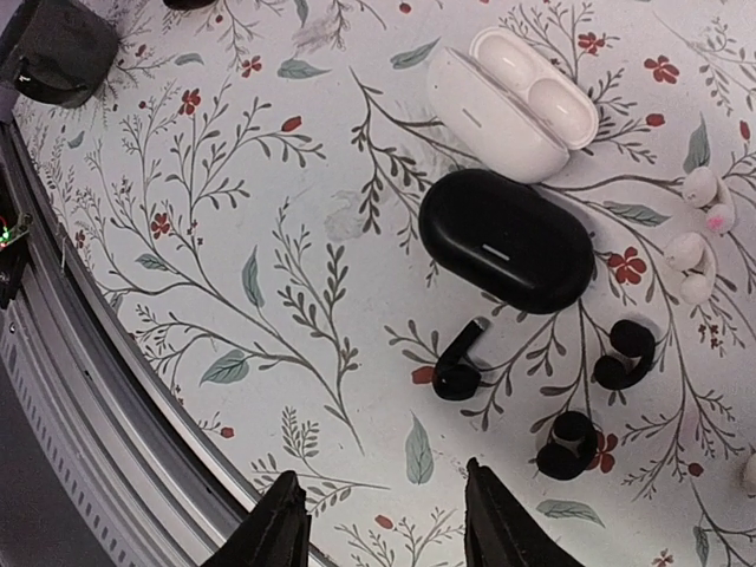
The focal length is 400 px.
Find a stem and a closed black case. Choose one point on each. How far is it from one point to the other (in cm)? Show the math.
Stem: at (458, 367), depth ≈ 14.5 cm
Closed black case: at (507, 241), depth ≈ 12.9 cm
Difference in the image plane ≈ 4.7 cm
Depth difference = 14.5 - 12.9 = 1.6 cm
Straight-line distance = sqrt(difference in the image plane^2 + depth difference^2) = sqrt(4.7^2 + 1.6^2) = 5.0 cm
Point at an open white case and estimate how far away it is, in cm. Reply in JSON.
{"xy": [515, 99], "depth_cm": 13.7}
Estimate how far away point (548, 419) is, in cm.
14.0
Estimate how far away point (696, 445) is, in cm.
12.0
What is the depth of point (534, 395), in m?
0.14
